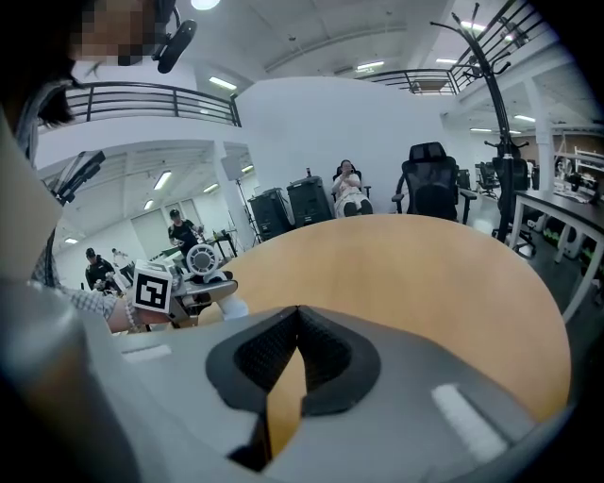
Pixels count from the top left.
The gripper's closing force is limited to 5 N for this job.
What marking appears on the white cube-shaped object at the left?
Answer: A black-and-white square fiducial marker
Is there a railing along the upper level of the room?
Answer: Yes, there is.
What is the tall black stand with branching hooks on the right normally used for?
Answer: Hanging coats and hats
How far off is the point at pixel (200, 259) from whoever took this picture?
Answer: Approximately 22 centimeters
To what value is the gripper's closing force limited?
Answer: 5 N
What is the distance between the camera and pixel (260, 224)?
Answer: Approximately 245 centimeters
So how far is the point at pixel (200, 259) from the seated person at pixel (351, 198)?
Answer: Approximately 200 centimeters
